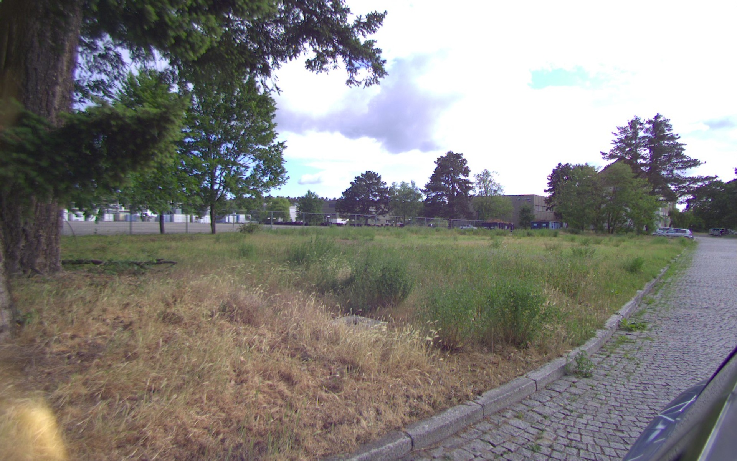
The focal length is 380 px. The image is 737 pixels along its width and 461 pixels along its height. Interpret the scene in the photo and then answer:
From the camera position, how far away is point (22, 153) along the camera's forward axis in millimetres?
3404

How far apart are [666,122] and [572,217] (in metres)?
26.6

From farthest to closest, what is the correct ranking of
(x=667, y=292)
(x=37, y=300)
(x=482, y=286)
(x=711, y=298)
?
(x=667, y=292) > (x=711, y=298) > (x=482, y=286) > (x=37, y=300)

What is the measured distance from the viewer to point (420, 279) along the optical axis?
7589 millimetres

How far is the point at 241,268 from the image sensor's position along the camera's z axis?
24.6 ft

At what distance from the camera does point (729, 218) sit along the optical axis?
75312 millimetres

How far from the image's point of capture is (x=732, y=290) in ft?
30.7

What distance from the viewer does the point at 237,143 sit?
82.8ft

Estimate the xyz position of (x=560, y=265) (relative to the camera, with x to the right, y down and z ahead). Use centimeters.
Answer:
(458, 88, 885)

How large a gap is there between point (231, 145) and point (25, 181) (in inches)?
945

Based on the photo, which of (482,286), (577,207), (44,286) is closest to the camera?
(44,286)

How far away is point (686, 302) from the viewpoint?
25.6ft

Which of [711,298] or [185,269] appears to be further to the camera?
[711,298]

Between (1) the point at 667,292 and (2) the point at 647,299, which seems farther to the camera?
(1) the point at 667,292

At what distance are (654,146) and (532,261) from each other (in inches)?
2907

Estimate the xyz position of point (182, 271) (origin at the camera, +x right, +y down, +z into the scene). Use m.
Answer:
(-3.41, 0.81, 7.15)

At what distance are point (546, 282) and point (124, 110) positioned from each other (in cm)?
730

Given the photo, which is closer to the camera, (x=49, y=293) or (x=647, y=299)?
(x=49, y=293)

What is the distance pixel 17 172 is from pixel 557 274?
29.0ft

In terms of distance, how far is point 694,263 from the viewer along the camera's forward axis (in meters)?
16.3

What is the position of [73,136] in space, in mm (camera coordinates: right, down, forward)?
(-2877, -854, 3778)

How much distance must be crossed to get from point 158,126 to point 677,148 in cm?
8317

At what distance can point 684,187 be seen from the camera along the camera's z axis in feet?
202
